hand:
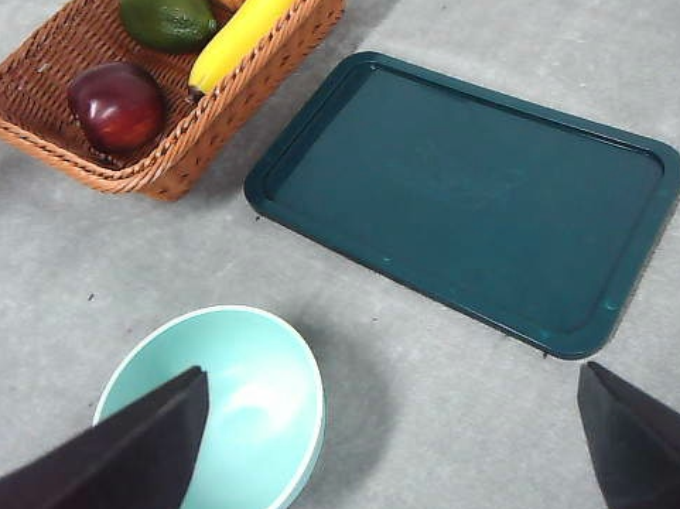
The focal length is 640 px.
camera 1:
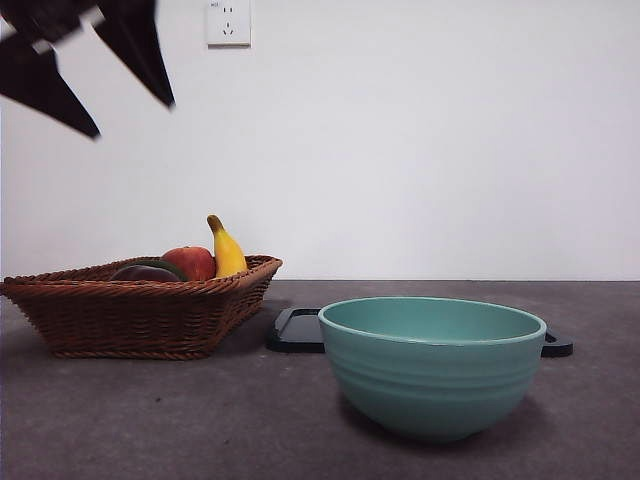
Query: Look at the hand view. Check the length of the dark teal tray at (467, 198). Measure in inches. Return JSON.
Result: {"result_in": 10.7}
